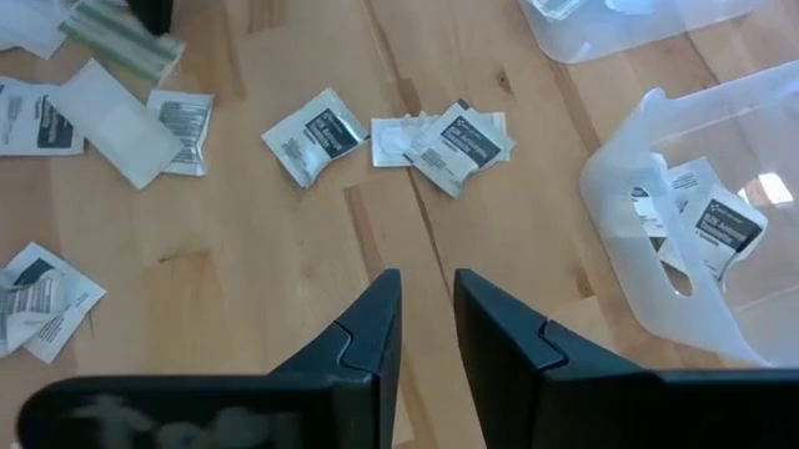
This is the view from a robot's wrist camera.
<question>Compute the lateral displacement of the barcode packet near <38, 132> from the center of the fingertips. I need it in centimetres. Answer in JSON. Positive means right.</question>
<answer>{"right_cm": -24.4}</answer>
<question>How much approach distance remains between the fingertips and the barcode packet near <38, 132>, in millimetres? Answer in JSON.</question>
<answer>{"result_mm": 168}</answer>
